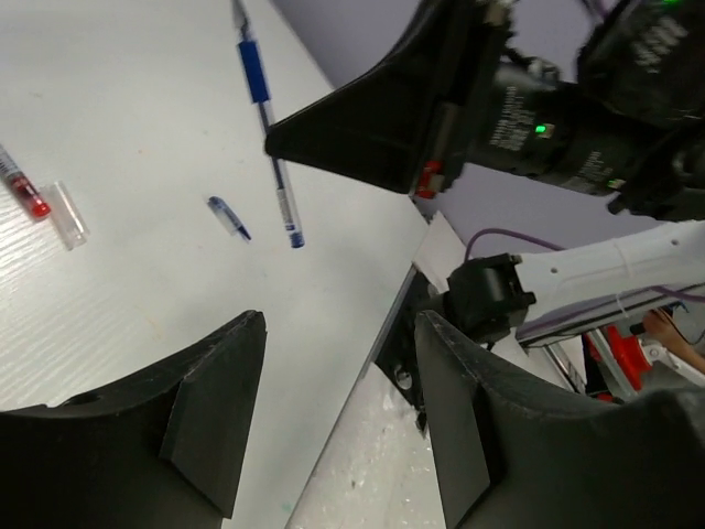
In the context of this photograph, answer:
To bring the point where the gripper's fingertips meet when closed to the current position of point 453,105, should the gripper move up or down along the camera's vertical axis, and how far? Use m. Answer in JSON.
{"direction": "up", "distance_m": 0.095}

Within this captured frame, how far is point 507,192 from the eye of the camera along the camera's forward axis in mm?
727

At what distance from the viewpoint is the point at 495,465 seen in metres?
0.072

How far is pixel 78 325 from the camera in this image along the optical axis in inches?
10.43

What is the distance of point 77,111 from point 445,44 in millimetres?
282

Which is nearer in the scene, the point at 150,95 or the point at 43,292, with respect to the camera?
the point at 43,292

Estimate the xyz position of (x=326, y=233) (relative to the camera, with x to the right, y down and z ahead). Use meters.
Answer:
(-0.034, -0.044, 0.503)

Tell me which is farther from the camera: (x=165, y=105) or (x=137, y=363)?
(x=165, y=105)

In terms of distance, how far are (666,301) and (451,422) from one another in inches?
29.75

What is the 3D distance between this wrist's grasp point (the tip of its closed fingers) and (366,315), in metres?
0.350

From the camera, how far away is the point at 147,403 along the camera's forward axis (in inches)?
2.82

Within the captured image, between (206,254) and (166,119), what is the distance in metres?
0.134

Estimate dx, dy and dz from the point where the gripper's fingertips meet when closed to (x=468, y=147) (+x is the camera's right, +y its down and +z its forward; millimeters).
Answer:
(61, -77, 61)

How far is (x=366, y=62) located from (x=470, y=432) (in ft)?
2.321

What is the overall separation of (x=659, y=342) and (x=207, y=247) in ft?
4.613

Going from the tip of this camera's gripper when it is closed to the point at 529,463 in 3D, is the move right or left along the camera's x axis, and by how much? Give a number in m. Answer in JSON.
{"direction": "right", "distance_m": 0.029}

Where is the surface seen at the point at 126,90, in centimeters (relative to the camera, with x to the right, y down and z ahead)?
(-19.7, -15.4, 36.6)

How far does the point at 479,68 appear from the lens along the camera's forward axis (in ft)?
0.641

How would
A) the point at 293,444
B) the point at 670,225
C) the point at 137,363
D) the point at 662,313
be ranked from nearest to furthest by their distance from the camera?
the point at 137,363
the point at 293,444
the point at 670,225
the point at 662,313

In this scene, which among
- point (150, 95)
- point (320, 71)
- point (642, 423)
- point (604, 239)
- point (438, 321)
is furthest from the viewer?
point (604, 239)

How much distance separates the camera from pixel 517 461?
0.205ft

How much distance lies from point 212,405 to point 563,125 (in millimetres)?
211

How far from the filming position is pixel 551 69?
223 mm

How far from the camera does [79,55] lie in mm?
345

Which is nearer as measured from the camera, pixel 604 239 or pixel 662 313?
pixel 604 239

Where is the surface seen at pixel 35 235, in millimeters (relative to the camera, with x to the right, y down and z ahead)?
(-201, -22, 267)

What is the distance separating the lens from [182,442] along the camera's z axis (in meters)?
0.085
